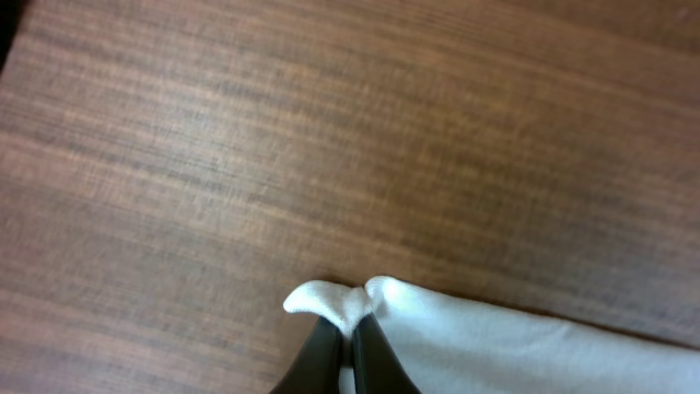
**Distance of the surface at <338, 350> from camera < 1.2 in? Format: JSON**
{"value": false}

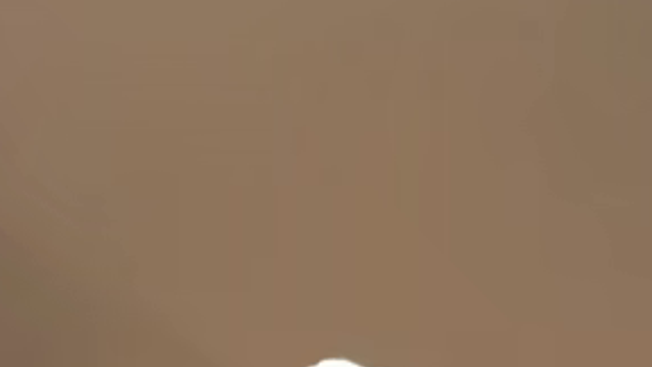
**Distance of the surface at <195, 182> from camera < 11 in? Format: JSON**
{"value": false}

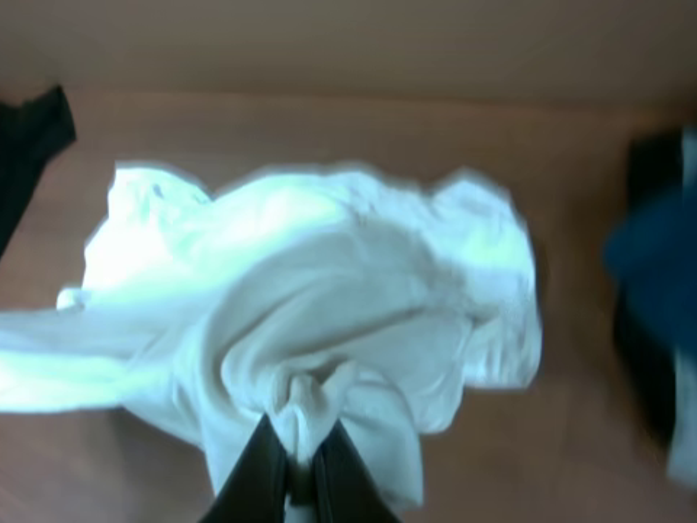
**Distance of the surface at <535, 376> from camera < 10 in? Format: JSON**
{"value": false}

